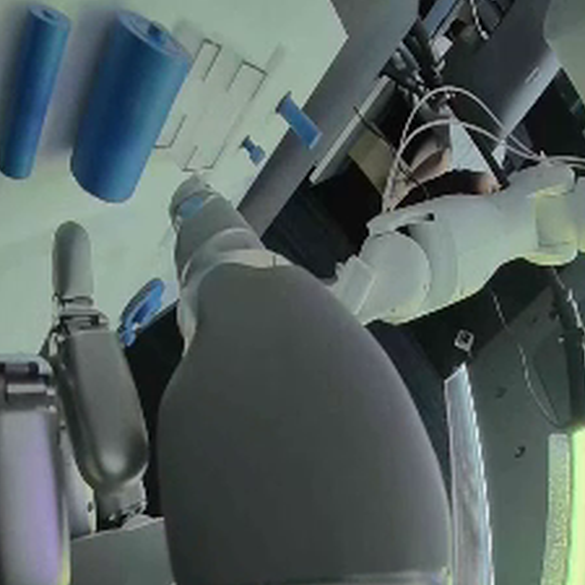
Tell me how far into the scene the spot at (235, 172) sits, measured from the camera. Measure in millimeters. Seen from the camera, the spot at (235, 172) lies at a depth of 334 mm.
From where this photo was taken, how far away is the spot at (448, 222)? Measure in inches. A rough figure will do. The camera sees the spot at (448, 222) at a depth of 18 in.
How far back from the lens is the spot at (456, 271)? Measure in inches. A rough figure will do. In this image, the depth of the spot at (456, 271) is roughly 18 in.
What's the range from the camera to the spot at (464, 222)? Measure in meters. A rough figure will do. From the lens, the spot at (464, 222) is about 0.46 m away.
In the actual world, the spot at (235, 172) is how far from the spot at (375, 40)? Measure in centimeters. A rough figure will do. The 3D distance between the spot at (235, 172) and the spot at (375, 40) comes to 34 cm.
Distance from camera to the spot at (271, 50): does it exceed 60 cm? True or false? false
